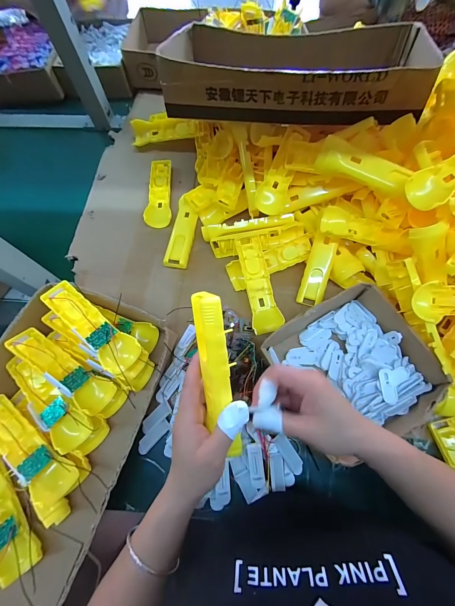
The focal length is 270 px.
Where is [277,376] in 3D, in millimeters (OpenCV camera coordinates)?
(50, 74, 276)

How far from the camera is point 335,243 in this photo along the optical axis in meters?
0.455

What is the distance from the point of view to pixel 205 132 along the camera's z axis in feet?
1.923

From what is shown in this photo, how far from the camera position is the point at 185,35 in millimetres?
510

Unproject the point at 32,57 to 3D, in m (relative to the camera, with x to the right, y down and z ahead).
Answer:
(-0.442, -0.555, 0.618)

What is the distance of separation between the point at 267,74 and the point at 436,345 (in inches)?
17.72

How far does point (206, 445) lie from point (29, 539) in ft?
1.002

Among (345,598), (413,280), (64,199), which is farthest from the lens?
(64,199)

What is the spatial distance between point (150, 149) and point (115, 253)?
0.266 m

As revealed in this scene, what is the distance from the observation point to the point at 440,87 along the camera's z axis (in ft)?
1.249

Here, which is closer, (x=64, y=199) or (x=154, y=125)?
(x=154, y=125)

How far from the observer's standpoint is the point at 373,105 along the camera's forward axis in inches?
16.04

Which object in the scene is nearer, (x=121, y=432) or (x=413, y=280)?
(x=413, y=280)

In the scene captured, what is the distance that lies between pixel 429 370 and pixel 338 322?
0.136 m

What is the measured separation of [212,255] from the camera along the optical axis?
1.706 ft

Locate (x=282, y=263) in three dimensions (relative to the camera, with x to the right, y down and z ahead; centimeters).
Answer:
(9.6, -6.9, 47.9)

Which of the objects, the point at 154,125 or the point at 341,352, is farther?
the point at 154,125

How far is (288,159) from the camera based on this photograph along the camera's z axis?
0.429m

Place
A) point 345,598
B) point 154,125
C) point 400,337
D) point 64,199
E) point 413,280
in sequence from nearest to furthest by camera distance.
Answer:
point 345,598
point 413,280
point 400,337
point 154,125
point 64,199

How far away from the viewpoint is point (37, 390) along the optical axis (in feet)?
1.272

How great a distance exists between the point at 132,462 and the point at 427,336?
0.454m

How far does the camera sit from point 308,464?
39.6 cm

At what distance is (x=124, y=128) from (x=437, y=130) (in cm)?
61.0
